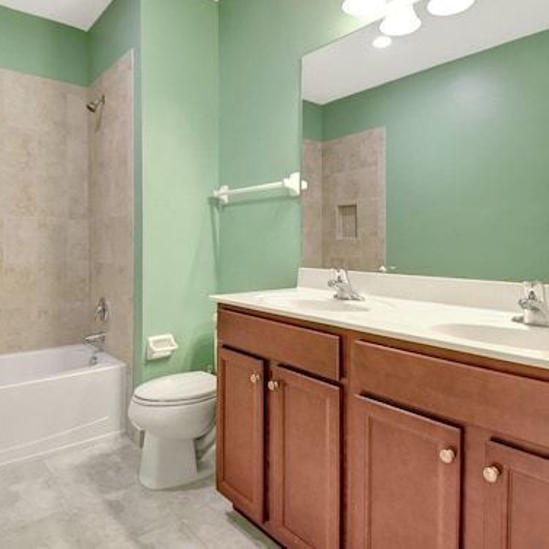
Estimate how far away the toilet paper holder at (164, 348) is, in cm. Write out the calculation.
Endpoints: (146, 346), (178, 346)
Physical size ≈ 16.9 cm
Size in pixels = 178 - 146 = 32 px
Focal length ≈ 420 px
Distance = focal length · physical size / size in pixels = 420 · 16.9 / 32 = 221.8 cm
